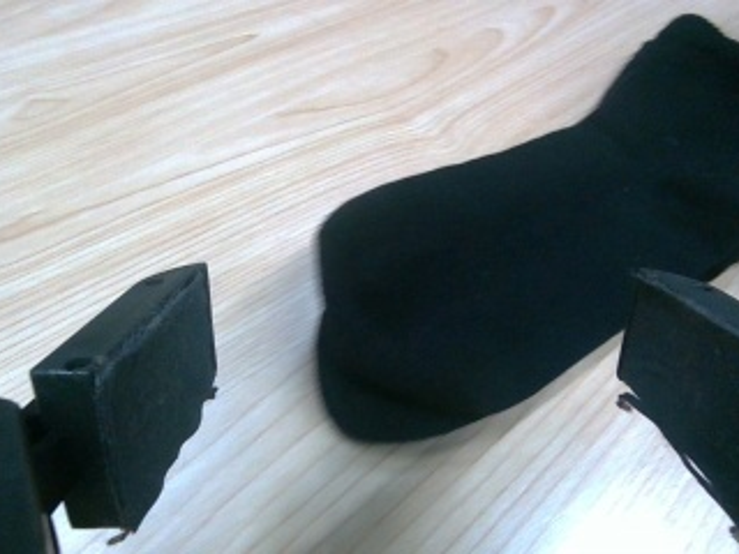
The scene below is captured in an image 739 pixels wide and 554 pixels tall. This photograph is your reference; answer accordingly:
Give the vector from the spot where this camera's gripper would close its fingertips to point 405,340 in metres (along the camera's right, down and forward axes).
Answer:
(0.001, 0.012, 0.040)

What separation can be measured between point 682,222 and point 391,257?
0.397 feet

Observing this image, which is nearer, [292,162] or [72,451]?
[72,451]

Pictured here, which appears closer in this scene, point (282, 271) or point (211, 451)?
point (211, 451)

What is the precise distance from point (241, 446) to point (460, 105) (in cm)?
17.7

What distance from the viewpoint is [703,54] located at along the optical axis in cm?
23.6

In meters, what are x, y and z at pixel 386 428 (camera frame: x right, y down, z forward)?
(0.005, 0.043, 0.143)

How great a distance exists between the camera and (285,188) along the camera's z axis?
0.193 m

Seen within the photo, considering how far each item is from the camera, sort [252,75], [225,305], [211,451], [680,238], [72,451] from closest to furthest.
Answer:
[72,451]
[211,451]
[225,305]
[680,238]
[252,75]

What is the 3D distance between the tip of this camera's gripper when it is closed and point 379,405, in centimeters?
4.4

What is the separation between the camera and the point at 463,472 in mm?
140

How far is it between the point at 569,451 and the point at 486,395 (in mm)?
29

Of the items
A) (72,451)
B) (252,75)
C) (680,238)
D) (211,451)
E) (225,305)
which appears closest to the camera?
(72,451)

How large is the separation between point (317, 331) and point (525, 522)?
0.080 meters

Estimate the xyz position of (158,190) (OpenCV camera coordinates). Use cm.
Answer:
(-7.8, -3.2, 18.6)

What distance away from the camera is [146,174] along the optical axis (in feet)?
0.625

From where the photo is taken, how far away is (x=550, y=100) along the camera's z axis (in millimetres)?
243

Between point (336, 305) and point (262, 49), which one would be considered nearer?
point (336, 305)

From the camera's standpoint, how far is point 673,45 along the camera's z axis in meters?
0.241

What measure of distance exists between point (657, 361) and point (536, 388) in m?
0.071

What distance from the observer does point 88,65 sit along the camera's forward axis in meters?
0.224

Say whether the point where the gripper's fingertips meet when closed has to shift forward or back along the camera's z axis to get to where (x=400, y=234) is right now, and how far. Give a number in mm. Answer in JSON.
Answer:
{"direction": "forward", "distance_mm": 46}

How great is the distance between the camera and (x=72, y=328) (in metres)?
0.152

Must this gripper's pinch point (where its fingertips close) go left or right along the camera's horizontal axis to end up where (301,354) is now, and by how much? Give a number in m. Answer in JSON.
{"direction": "left", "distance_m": 0.031}

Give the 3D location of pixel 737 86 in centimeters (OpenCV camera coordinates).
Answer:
(17.4, -9.0, 23.4)

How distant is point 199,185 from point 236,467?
106 millimetres

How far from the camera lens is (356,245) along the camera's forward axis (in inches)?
6.11
